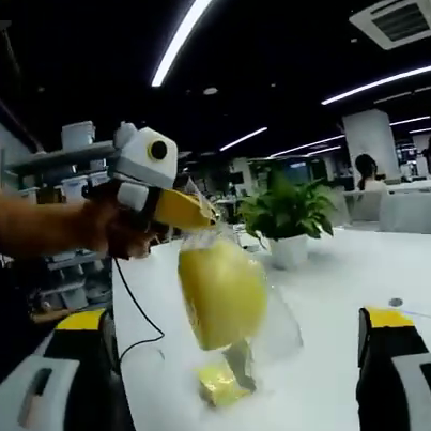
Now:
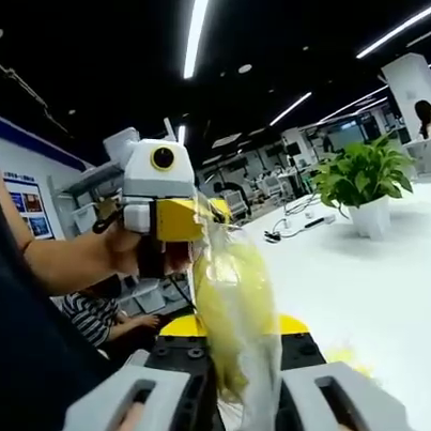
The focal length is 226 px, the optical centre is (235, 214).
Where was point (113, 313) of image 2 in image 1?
[38, 302]
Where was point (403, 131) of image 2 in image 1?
[350, 179]
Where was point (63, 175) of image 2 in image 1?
[17, 152]
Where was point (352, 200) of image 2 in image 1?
[271, 233]
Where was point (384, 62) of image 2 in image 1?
[347, 113]
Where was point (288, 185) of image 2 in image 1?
[225, 211]
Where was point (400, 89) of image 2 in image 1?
[355, 140]
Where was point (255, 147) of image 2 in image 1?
[200, 168]
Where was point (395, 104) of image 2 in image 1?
[347, 153]
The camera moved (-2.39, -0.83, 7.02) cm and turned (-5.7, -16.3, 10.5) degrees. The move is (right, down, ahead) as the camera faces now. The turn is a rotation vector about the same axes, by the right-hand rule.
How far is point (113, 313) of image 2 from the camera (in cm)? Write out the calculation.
Same point in image 1: (38, 302)
Lens distortion: too large to triangulate
Depth by eye ~ 118.2 cm
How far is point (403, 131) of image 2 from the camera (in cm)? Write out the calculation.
Same point in image 1: (350, 179)
Lens distortion: too large to triangulate
Depth by eye ~ 380.8 cm
